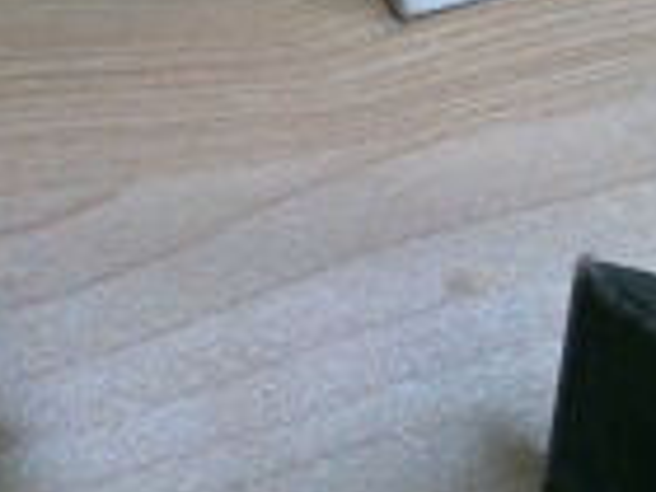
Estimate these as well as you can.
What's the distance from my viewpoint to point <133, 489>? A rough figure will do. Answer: Point <133, 489> appears at a camera distance of 4 in.
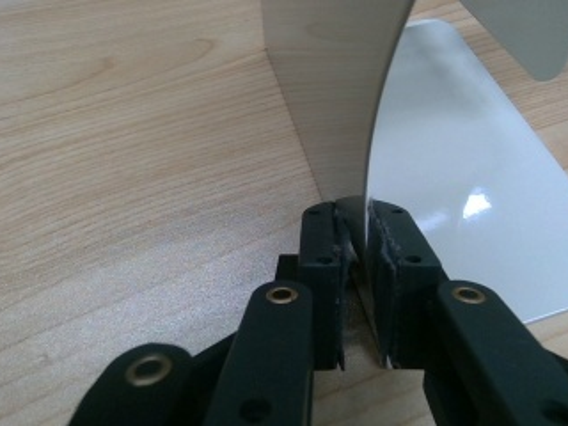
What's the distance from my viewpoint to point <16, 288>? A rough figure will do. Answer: Point <16, 288> appears at a camera distance of 4 in.
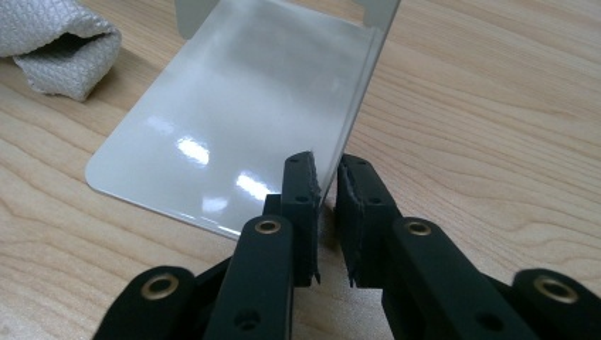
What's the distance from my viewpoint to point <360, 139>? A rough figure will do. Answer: Point <360, 139> appears at a camera distance of 5 in.
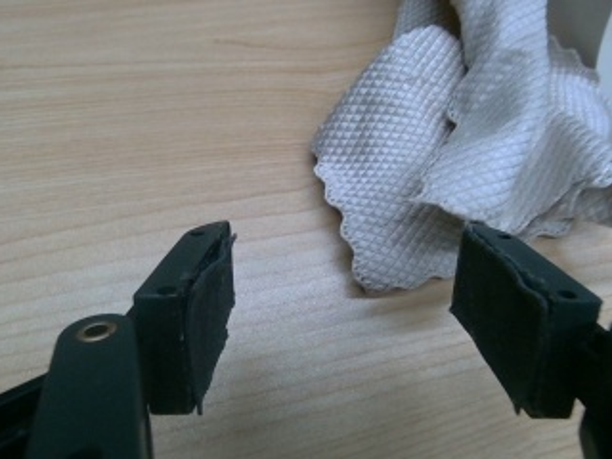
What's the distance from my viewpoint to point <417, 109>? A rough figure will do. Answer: Point <417, 109> appears at a camera distance of 6 in.
